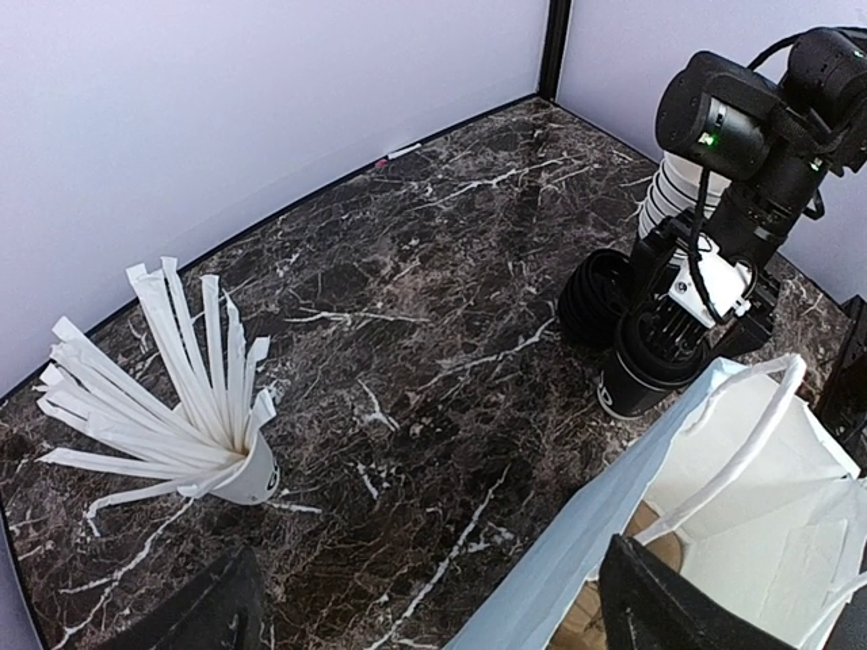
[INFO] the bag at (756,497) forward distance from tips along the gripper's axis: 110 mm
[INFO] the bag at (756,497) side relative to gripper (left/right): right
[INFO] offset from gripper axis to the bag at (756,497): 217 mm to the right / 112 mm down
